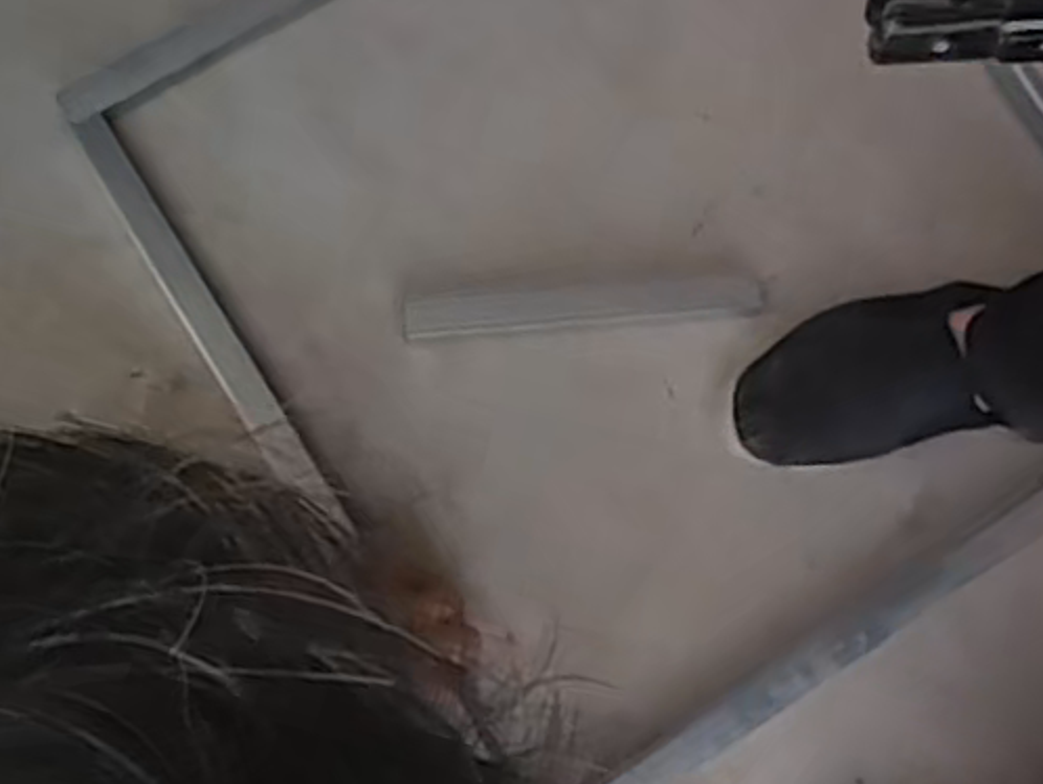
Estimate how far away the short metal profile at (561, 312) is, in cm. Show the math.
Edges: (402, 317), (765, 292)
True size ≈ 24.6 cm
Apparent size = √((765 − 402)² + (317 − 292)²) = 364 px
Focal length ≈ 1180 px
Depth = focal length × true size ÷ apparent size = 1180 × 24.6 ÷ 364 = 79.7 cm
